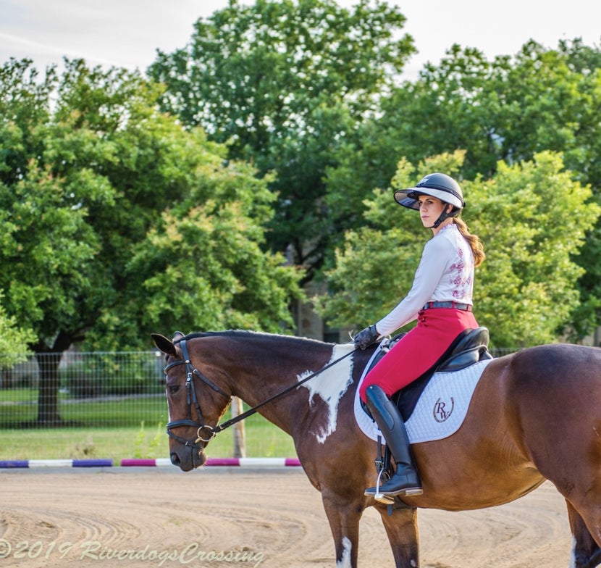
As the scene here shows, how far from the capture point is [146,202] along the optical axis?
26.9 meters

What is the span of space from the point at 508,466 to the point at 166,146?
22.3 meters

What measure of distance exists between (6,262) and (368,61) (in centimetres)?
2081

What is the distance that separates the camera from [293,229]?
116 feet

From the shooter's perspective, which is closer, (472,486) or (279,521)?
(472,486)

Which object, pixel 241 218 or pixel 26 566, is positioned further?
pixel 241 218

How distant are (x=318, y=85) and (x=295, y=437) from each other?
3208 centimetres

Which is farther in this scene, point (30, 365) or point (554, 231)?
point (554, 231)

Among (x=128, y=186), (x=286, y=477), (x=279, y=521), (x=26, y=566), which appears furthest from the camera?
(x=128, y=186)

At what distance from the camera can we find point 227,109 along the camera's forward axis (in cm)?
3619

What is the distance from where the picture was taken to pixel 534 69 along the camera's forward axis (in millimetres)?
31125

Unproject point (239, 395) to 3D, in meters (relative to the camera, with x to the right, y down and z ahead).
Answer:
(-0.46, 0.84, 6.21)

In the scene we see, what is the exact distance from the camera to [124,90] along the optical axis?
2620cm

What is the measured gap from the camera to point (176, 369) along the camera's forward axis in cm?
613

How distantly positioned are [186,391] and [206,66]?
3270cm

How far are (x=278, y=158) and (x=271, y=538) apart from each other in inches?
1078

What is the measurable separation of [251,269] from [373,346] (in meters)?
20.2

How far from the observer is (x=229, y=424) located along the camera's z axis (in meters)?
6.05

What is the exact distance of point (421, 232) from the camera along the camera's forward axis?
2155cm

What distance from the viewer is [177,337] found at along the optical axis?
20.7 ft

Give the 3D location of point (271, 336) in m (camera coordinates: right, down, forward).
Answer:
(-0.22, 0.40, 6.26)

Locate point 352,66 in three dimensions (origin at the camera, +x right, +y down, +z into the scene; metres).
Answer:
(2.39, -9.91, 37.38)

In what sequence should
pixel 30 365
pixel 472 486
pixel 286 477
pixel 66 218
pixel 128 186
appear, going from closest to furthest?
pixel 472 486, pixel 286 477, pixel 30 365, pixel 66 218, pixel 128 186
